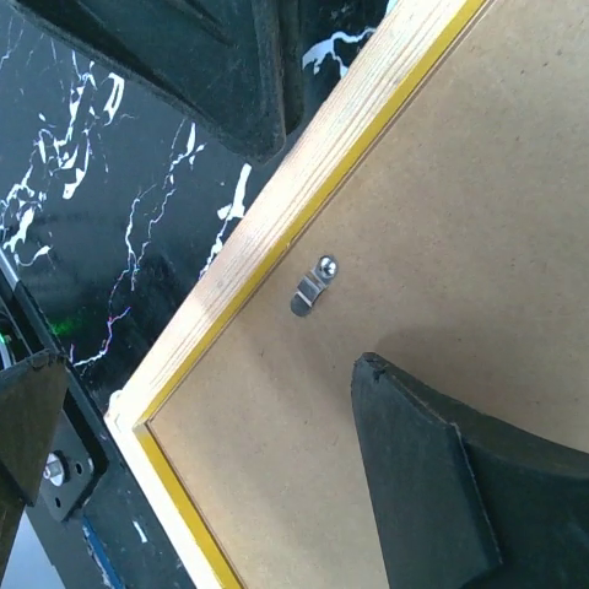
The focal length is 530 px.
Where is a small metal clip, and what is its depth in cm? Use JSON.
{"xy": [315, 281], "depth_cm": 16.5}
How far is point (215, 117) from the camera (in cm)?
14.2
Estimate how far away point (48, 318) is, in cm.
30.2
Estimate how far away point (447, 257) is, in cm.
13.8
